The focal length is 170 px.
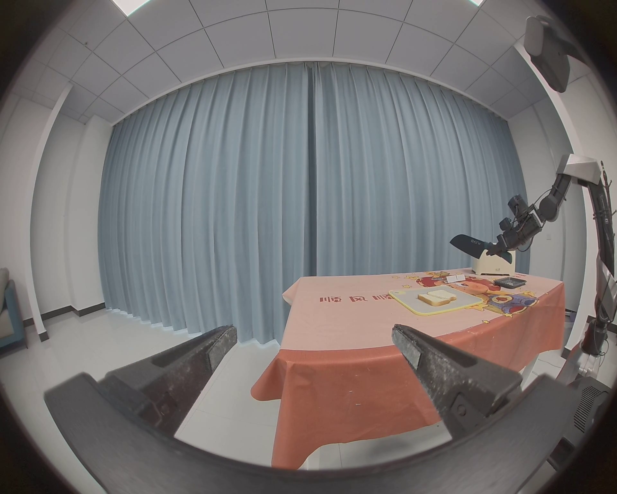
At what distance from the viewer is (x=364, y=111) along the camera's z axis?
4.074 ft

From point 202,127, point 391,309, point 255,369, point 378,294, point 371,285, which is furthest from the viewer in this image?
point 202,127

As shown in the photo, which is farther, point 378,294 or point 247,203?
point 247,203

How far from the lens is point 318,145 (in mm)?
1196

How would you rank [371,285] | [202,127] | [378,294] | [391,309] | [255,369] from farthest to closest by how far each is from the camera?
[202,127], [255,369], [371,285], [378,294], [391,309]

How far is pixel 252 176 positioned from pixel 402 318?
1.338 metres

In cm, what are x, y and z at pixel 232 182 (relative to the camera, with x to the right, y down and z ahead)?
(-61.5, -51.8, 123.9)

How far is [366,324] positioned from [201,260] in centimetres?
141.3

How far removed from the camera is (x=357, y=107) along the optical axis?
123.0cm

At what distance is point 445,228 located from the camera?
128.9 centimetres

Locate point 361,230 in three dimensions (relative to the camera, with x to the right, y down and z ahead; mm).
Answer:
(423, -126, 1300)

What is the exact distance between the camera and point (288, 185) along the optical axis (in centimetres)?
124.5

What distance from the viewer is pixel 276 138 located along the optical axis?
1.209 m

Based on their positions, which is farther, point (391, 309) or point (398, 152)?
point (398, 152)

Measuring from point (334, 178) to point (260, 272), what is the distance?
0.943m

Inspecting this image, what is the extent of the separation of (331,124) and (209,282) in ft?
5.610

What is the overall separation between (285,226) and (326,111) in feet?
3.561

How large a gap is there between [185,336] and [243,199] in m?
1.412

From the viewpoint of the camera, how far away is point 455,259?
129.8 centimetres

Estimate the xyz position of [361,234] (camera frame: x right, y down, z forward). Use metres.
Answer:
(0.426, -0.093, 1.303)

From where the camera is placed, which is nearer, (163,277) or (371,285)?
(371,285)

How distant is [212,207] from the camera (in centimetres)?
124.7

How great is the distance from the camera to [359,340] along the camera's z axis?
271mm
